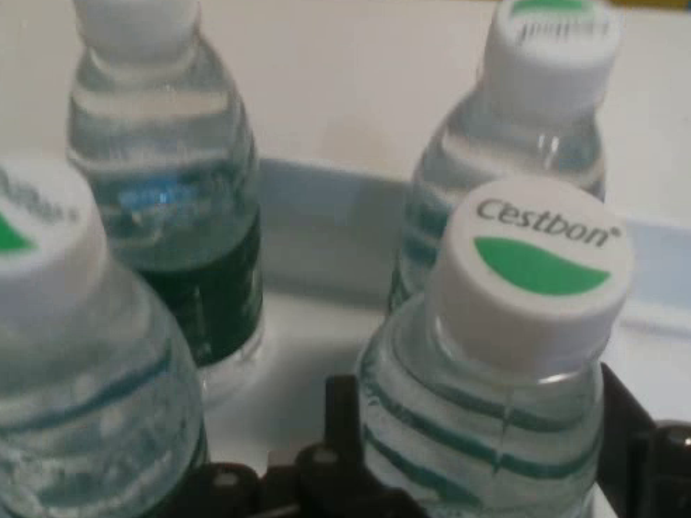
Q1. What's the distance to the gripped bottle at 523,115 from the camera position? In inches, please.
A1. About 8.8 in

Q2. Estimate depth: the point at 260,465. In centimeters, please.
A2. About 32.6 cm

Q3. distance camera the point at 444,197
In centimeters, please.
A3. About 24.9 cm

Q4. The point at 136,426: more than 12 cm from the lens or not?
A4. Yep

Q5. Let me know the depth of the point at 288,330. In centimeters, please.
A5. About 36.9 cm

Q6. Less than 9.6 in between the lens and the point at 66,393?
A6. Yep

